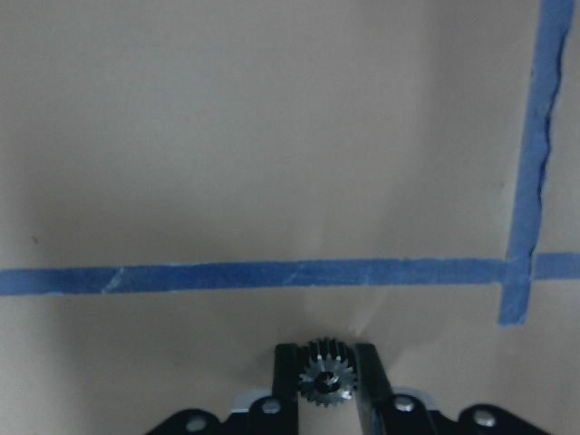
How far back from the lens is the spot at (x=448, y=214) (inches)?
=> 5.5 in.
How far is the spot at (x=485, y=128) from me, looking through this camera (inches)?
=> 5.2 in.
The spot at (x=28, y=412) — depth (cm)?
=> 16.4 cm.
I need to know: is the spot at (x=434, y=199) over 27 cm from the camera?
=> No.
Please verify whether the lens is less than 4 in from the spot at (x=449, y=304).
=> No.
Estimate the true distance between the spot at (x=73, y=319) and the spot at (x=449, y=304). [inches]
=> 5.3 in.
